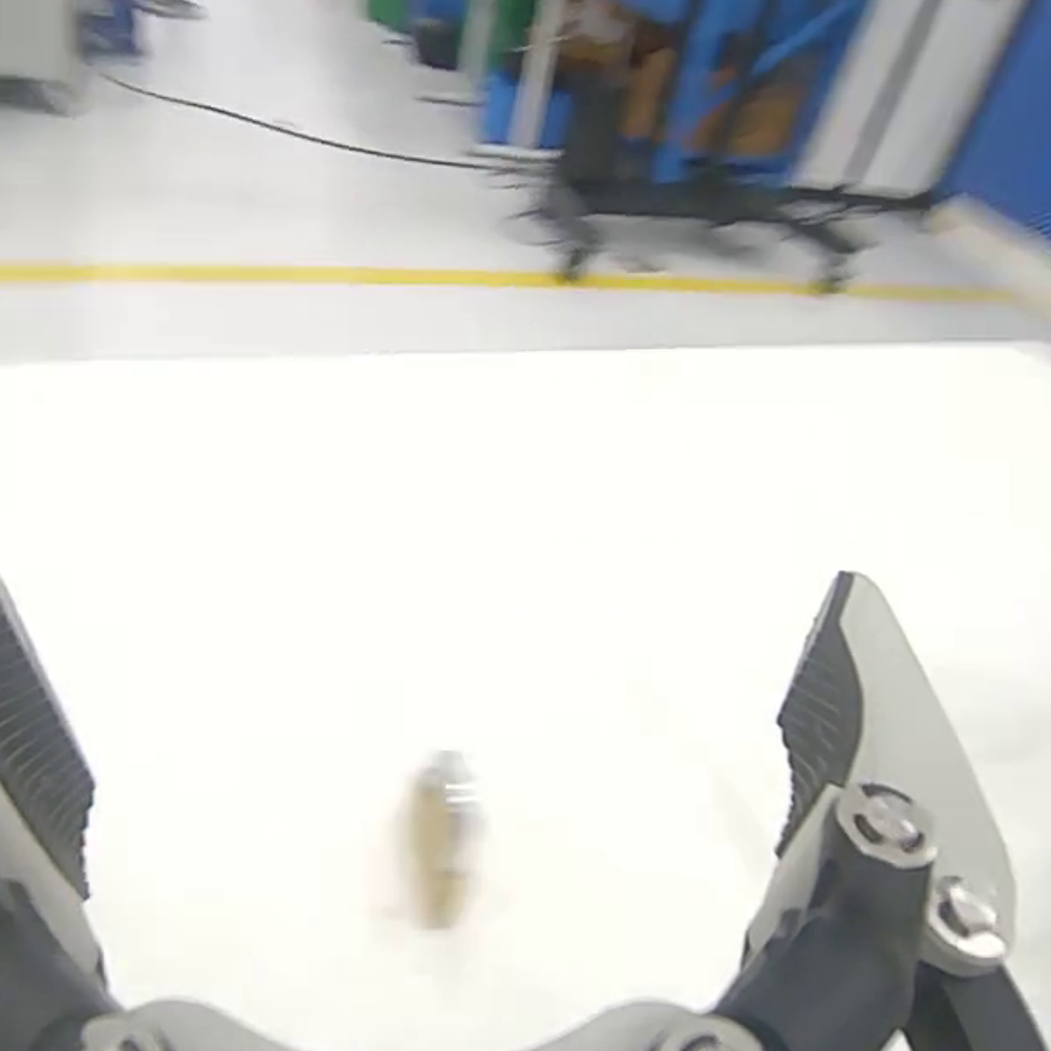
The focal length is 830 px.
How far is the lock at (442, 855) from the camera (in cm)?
29.4
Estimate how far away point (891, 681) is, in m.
0.10
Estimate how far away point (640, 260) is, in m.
2.71
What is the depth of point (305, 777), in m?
0.32
